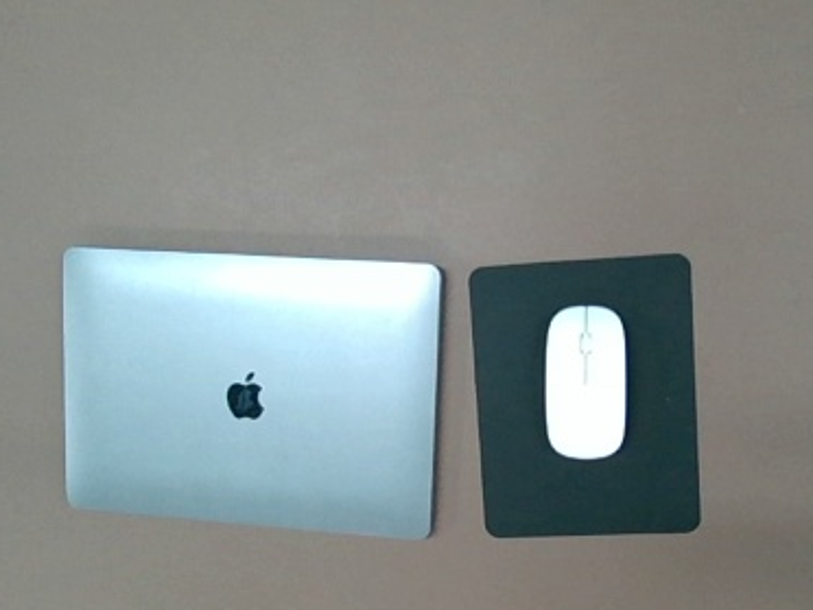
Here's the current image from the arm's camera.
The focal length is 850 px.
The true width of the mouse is 59 millimetres.
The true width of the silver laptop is 209 millimetres.
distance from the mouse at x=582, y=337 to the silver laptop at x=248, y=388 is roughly 262 millimetres
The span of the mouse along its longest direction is 111 millimetres.
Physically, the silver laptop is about 303 millimetres in length.
